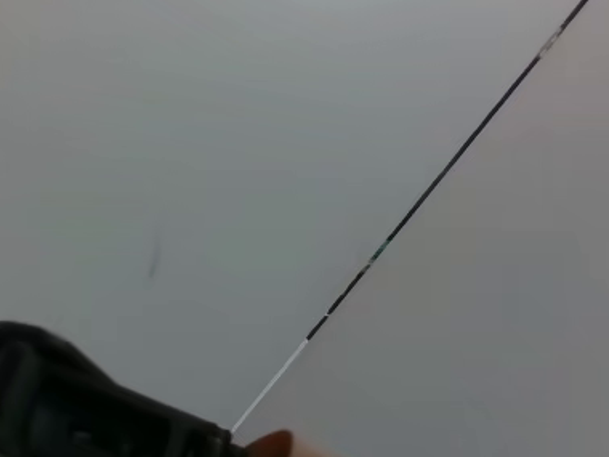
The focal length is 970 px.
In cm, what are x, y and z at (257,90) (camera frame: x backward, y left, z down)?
(-81.4, 4.0, -11.6)

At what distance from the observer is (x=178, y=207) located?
78.2cm

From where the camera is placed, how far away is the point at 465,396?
2.379 ft

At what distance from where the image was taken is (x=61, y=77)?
0.72 m

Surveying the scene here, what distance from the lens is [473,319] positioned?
0.78 m

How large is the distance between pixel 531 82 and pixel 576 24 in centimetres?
8.9

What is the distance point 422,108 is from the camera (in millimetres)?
913

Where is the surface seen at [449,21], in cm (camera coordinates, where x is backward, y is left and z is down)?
(-92.7, -13.6, -19.5)

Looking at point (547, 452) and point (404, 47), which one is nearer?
point (547, 452)

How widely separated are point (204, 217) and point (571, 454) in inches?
13.25

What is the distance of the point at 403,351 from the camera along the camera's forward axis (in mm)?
802

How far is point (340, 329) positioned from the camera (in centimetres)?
86.4

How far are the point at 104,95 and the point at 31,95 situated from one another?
0.189ft

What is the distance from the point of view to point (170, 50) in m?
0.77

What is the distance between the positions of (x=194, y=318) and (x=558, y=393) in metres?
0.29

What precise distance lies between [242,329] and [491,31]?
0.39m

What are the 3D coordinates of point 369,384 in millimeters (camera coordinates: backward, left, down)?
(-795, -53, 127)

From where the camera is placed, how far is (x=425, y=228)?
2.963 feet

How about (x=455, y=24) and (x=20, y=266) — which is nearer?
(x=20, y=266)

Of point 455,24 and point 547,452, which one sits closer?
point 547,452

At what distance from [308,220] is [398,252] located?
100mm
